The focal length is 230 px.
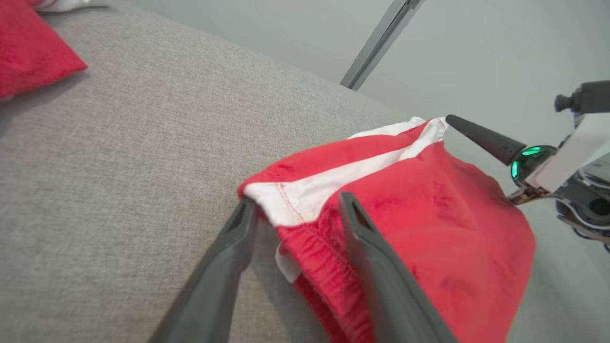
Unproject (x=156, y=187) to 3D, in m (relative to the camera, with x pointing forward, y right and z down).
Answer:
(0.118, -0.077, 0.002)

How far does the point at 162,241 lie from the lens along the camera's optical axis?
0.347ft

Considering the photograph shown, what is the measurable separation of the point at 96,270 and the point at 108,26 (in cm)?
20.8

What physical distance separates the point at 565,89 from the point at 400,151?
0.964m

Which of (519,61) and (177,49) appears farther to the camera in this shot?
(519,61)

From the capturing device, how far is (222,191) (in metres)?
0.134

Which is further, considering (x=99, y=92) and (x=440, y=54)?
(x=440, y=54)

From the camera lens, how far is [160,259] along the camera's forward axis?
0.101m

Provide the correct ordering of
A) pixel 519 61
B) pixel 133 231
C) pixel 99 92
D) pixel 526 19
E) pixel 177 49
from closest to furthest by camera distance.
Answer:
1. pixel 133 231
2. pixel 99 92
3. pixel 177 49
4. pixel 526 19
5. pixel 519 61

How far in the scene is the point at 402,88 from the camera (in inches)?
26.94

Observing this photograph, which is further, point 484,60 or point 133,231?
point 484,60

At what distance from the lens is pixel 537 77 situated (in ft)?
2.263

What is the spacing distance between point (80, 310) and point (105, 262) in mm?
18

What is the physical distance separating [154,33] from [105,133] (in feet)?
0.480

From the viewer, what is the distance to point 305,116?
22.4 centimetres

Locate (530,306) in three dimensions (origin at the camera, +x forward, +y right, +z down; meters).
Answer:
(0.210, 0.212, 0.117)

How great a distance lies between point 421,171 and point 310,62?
49.5 cm

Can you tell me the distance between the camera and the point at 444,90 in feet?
2.313

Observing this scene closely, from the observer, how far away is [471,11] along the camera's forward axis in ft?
1.744

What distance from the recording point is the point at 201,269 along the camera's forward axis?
6.8 centimetres

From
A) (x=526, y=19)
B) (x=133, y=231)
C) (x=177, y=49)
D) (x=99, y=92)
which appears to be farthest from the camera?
(x=526, y=19)

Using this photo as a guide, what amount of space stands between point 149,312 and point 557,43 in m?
1.021

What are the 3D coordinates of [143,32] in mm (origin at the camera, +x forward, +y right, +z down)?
(203, -147, -137)
